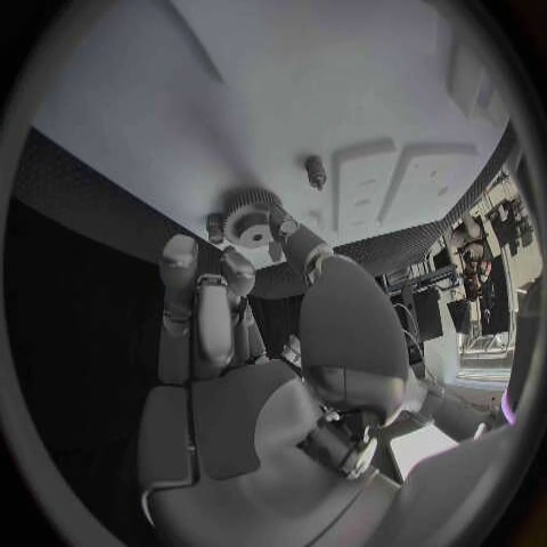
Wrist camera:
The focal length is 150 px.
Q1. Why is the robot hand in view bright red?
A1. The robot hand isn't bright red; it is grey.

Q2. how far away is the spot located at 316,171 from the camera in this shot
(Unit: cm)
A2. 9.7 centimeters.

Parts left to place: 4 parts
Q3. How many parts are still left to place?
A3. 4 parts

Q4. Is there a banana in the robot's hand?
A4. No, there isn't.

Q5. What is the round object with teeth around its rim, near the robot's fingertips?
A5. It is a gear.

